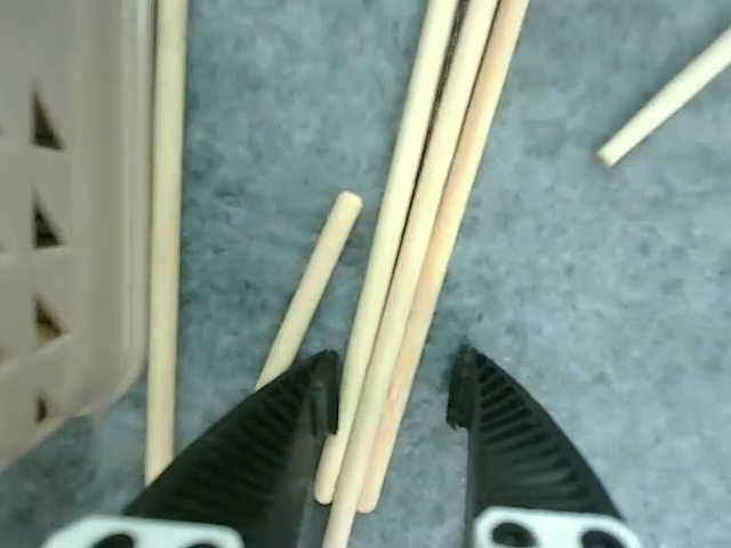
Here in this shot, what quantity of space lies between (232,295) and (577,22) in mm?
100

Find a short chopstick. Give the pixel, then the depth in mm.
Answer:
(308, 285), 120 mm

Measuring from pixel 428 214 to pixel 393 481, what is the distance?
6.8cm

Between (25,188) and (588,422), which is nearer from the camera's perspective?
(25,188)

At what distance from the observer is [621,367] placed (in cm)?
12.6

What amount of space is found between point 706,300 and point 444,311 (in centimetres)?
6.2

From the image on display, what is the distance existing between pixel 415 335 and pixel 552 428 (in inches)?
1.51

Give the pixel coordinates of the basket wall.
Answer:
[57, 206]

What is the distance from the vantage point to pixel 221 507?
3.19 inches

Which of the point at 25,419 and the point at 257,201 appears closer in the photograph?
the point at 25,419

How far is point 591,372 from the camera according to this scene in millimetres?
126

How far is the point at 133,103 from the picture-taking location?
0.11 m

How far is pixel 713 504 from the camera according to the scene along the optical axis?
0.13 metres

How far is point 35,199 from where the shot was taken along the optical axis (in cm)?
8.6

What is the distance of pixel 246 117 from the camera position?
117mm

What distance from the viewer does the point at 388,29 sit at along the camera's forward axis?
115mm

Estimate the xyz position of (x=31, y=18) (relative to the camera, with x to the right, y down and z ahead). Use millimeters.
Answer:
(-55, -41, 82)

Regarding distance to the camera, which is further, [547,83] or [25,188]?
[547,83]

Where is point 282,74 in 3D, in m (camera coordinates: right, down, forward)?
(-0.021, -0.045, 0.116)
